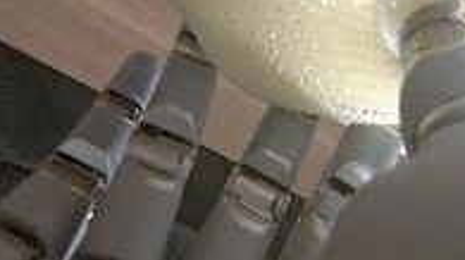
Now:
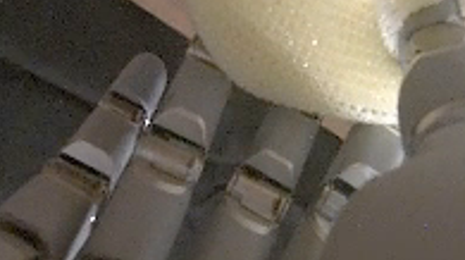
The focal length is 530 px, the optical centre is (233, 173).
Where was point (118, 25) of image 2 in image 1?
out of view
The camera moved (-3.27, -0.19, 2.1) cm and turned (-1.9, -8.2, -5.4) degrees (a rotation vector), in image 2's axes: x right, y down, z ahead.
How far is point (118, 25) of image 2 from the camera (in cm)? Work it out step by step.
Same point in image 1: out of view, so can't triangulate
Depth ≈ 36.9 cm
